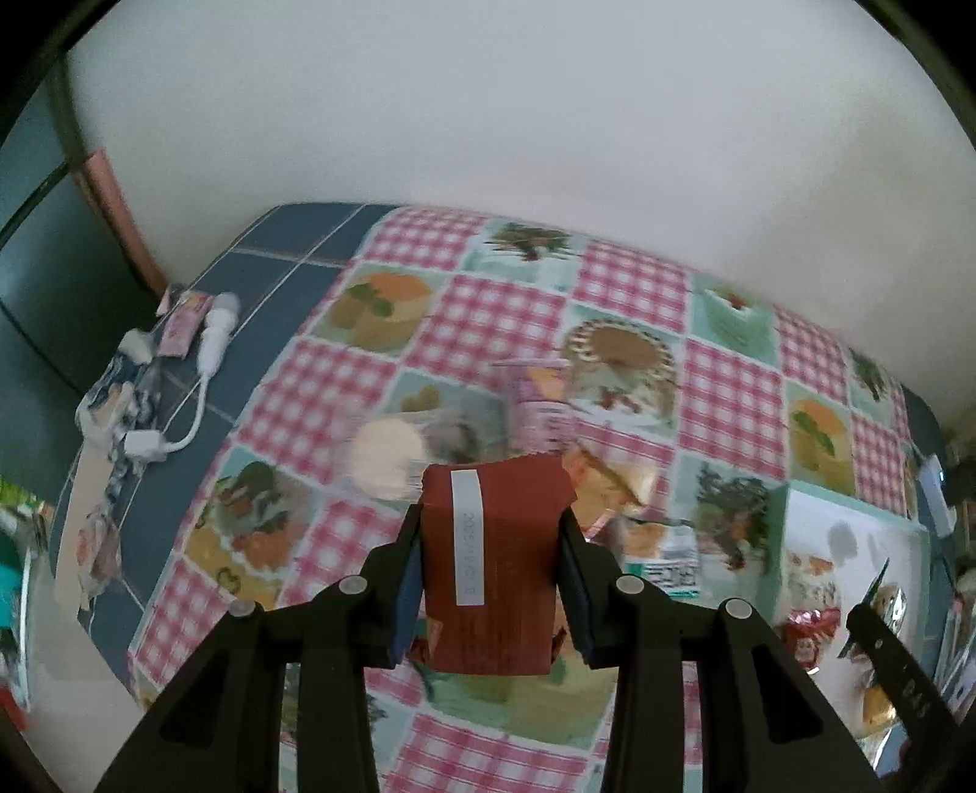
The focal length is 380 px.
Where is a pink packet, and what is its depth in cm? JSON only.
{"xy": [540, 416], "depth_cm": 25.0}
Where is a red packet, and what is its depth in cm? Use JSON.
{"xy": [489, 521], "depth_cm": 9.4}
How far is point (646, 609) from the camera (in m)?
0.063
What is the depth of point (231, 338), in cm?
34.8
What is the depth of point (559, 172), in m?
0.353
